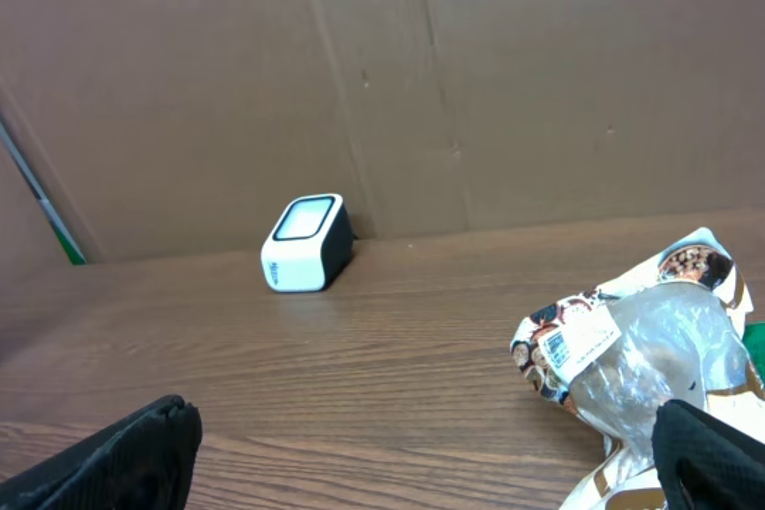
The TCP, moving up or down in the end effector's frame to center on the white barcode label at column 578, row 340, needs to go 3.6 in down.
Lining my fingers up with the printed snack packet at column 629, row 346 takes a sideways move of 4.2 in to the right.
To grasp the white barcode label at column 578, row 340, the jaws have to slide right.
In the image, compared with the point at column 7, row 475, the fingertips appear higher.
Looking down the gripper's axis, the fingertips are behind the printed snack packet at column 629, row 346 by 5.4 in.
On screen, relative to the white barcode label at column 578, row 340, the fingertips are lower.
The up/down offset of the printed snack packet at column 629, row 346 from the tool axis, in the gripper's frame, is 3.1 in down.
